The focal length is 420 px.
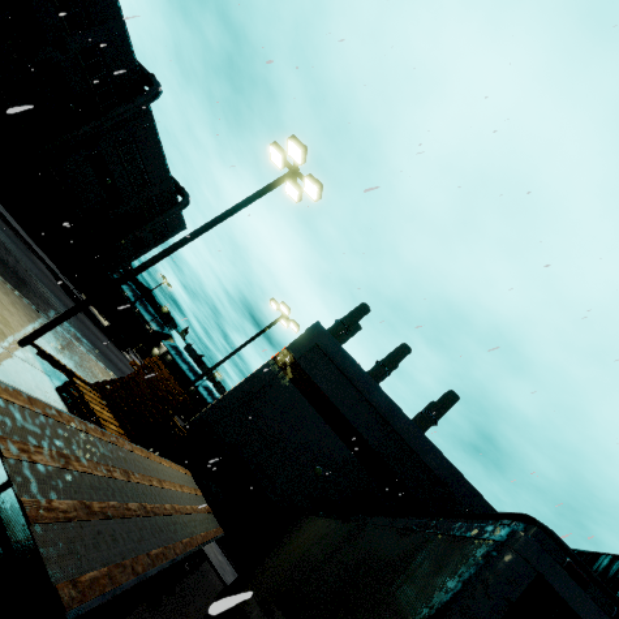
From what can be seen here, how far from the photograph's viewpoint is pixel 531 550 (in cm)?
229

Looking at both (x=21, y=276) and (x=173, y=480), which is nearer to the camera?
(x=173, y=480)

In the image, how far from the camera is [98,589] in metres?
3.13

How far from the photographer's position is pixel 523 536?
234 cm

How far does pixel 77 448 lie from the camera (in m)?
4.53

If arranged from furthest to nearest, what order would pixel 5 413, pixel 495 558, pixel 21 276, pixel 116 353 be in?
pixel 116 353
pixel 21 276
pixel 5 413
pixel 495 558

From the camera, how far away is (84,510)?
12.2 ft

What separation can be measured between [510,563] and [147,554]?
4105 millimetres

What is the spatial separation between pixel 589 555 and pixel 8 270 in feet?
75.2

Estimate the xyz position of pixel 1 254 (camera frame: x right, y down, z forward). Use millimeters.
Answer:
(-14934, -2638, 19229)

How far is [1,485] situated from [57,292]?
2916 cm

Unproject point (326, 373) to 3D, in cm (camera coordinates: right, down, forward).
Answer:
(86, 352, 2271)

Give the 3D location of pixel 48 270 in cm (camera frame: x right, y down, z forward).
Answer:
(-2273, -337, 3478)

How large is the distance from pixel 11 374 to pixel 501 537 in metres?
9.88

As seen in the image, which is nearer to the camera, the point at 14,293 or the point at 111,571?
the point at 111,571

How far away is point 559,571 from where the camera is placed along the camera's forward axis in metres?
2.25

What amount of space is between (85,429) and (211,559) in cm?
1284

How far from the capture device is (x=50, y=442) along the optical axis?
12.9 ft

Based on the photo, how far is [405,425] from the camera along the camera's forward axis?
70.9 feet

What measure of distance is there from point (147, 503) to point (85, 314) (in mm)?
37225

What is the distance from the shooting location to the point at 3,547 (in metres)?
2.98

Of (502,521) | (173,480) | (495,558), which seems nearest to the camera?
(495,558)

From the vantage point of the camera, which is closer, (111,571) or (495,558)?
(495,558)
